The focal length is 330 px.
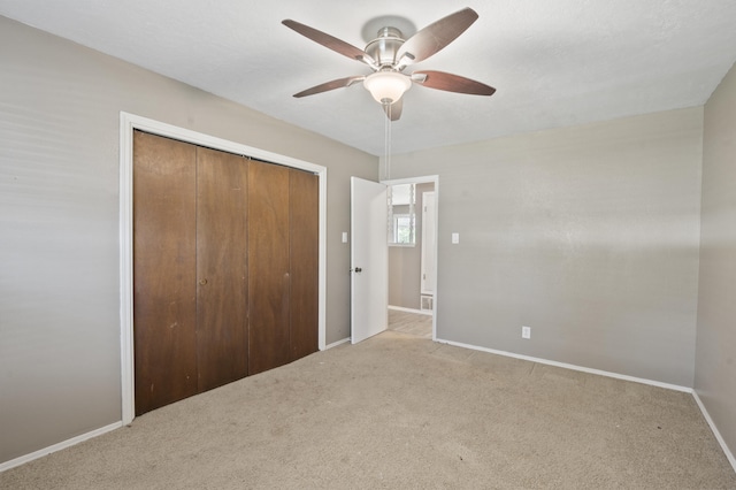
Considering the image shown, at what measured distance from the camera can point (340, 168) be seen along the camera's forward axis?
387 cm

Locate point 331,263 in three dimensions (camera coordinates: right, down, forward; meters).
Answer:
(-0.42, 0.22, 3.78)

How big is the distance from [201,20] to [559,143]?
10.5 ft

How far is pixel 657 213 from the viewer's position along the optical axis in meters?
2.87

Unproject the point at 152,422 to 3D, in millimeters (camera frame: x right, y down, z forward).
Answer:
(-1452, 1196, 2221)

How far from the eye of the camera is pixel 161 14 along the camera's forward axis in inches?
65.9

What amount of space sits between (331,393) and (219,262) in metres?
1.41

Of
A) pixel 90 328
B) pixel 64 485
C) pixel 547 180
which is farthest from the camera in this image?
pixel 547 180

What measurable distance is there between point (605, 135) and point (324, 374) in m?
3.42

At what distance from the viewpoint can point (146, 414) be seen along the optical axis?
2309 millimetres

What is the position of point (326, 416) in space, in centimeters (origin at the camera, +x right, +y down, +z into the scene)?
(-30, 121, 233)

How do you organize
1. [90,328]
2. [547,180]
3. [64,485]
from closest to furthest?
[64,485] < [90,328] < [547,180]

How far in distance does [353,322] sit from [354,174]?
1806 mm

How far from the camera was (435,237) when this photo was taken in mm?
4051

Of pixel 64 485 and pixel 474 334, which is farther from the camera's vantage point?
pixel 474 334

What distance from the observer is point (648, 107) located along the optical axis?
276cm

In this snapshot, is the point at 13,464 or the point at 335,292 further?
the point at 335,292

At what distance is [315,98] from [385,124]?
0.84 meters

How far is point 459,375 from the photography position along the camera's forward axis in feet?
10.0

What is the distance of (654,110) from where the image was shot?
2834 millimetres

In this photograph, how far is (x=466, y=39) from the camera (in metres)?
1.85

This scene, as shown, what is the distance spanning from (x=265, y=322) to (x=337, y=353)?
0.91m

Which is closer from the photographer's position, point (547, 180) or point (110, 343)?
point (110, 343)
